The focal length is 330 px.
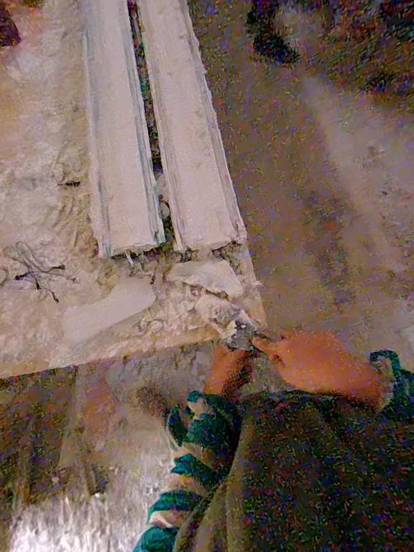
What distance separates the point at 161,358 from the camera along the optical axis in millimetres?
512

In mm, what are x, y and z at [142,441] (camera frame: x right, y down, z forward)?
(-230, 590, 1171)

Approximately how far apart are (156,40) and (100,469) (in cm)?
129.6

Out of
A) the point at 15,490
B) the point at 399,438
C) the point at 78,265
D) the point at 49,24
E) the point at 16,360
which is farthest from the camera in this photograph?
the point at 15,490

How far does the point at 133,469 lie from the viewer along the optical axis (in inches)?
45.03

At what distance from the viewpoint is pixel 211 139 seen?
627mm

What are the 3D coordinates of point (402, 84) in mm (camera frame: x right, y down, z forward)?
(187, -183, 313)

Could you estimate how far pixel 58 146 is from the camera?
2.264 ft

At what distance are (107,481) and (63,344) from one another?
2.811ft

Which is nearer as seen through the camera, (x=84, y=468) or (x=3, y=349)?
(x=3, y=349)

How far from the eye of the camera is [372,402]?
13.67 inches

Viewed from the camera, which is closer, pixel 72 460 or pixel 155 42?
pixel 155 42

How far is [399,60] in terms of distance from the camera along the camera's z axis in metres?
0.308

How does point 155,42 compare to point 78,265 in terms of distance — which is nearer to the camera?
point 78,265

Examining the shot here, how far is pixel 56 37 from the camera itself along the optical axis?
2.699 feet

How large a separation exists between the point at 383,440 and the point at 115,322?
399 millimetres

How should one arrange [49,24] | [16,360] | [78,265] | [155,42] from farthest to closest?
[49,24] > [155,42] > [78,265] > [16,360]

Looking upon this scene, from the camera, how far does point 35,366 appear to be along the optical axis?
1.687 ft

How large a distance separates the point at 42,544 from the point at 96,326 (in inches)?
39.79

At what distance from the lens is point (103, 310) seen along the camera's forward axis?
544 millimetres

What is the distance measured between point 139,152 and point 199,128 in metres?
0.127

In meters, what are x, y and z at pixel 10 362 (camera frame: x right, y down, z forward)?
(-0.307, 0.135, 0.514)

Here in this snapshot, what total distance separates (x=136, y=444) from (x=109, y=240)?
3.001ft
